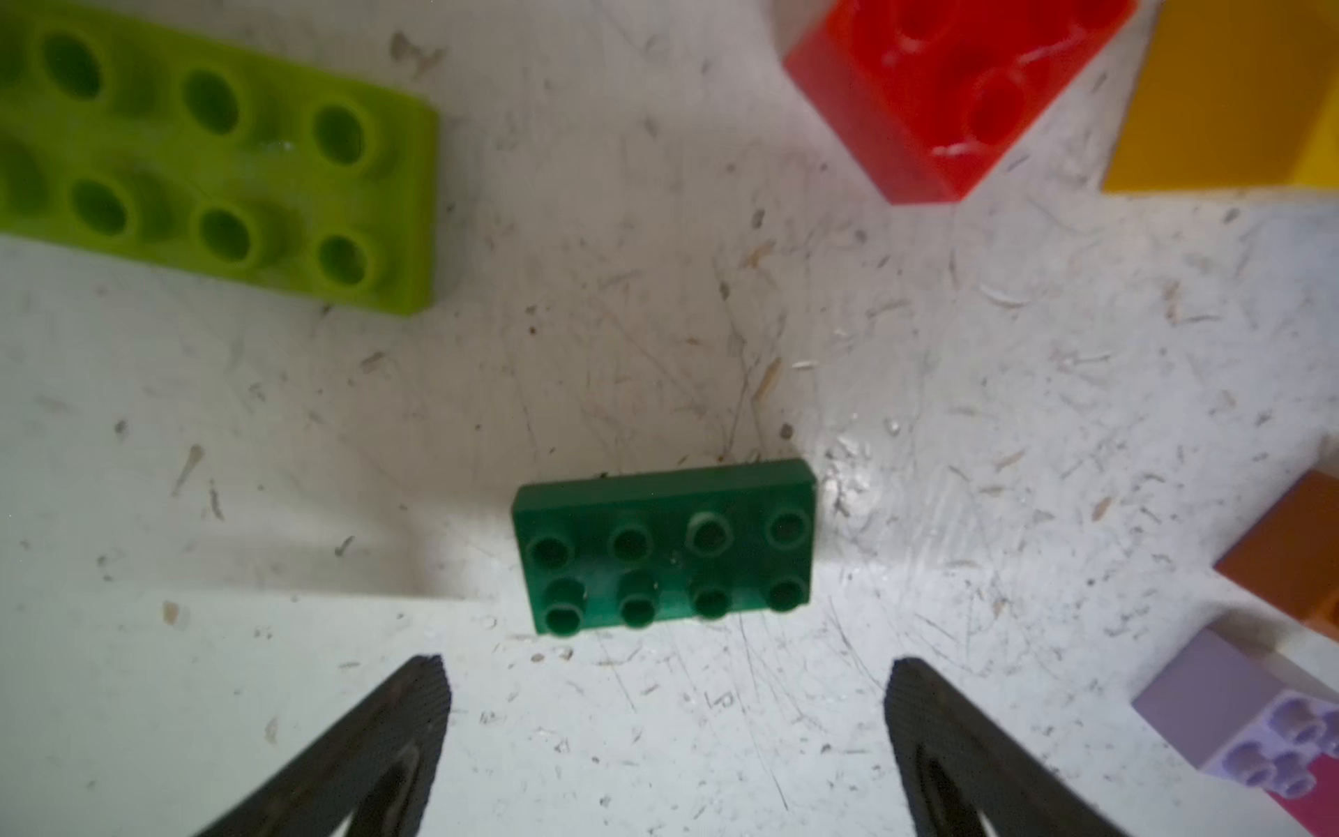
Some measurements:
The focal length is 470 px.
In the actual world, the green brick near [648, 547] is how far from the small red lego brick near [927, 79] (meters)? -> 0.084 meters.
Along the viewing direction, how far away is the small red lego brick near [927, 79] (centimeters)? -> 6.4 centimeters.
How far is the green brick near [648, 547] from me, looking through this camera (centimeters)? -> 9.5 centimeters.
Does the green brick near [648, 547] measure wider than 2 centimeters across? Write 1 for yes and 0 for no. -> 1
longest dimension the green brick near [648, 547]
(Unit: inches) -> 2.3 inches.
